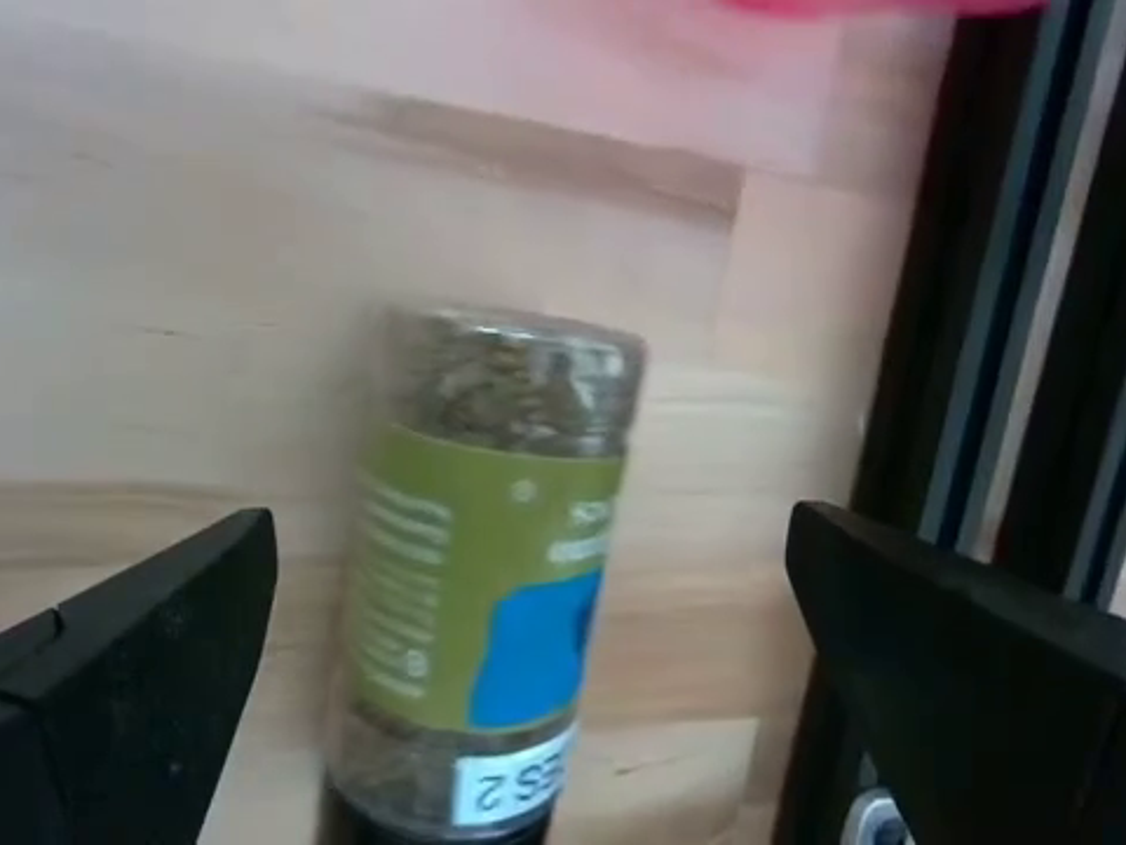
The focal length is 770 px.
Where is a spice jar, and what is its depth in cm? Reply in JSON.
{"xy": [484, 564], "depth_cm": 11.9}
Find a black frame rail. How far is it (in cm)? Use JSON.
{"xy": [1000, 353], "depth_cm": 17.1}
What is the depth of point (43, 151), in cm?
12.5
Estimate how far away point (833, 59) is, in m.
0.162
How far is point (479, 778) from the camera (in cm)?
12.3
